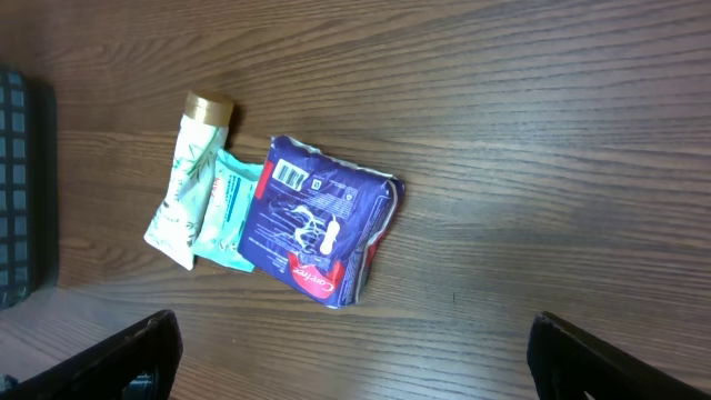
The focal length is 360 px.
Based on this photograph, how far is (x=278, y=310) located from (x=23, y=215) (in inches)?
16.32

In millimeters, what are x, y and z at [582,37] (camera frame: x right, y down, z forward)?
(184, -129, 285)

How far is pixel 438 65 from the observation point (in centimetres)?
33.0

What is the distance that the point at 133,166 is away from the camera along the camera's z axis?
48.9 cm

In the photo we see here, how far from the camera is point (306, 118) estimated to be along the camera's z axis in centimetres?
38.4

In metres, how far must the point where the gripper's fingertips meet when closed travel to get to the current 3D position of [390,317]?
0.273

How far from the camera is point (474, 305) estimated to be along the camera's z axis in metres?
0.321

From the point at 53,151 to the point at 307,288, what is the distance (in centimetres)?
50.4

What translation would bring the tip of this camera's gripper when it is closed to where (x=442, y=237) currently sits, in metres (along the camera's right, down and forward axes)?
(0.083, 0.001, 0.236)

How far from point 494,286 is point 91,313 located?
1.864ft

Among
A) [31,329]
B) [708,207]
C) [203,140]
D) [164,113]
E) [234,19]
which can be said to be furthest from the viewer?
[31,329]

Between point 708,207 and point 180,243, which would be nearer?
point 708,207

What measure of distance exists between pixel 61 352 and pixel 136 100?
42.0 cm

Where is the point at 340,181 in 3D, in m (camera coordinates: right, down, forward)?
(-0.010, -0.014, 0.312)

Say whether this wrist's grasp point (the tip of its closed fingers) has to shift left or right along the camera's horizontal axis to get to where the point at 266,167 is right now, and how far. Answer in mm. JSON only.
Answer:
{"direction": "left", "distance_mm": 81}

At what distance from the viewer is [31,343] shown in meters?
0.596

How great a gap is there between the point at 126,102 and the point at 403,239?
0.426 meters

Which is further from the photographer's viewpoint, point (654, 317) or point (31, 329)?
point (31, 329)

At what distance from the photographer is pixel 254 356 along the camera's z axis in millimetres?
417

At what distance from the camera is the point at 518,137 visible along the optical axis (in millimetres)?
305

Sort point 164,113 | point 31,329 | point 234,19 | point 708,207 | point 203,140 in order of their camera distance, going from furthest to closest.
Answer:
1. point 31,329
2. point 164,113
3. point 234,19
4. point 203,140
5. point 708,207

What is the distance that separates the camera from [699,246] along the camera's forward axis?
0.854ft

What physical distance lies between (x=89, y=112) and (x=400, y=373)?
1.813 ft

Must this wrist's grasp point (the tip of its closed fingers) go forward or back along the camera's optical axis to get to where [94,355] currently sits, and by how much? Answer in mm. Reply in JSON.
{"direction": "back", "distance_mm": 27}

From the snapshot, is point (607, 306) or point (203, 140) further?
point (203, 140)

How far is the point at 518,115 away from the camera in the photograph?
30.5cm

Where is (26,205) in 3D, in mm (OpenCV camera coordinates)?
(-469, 10, 513)
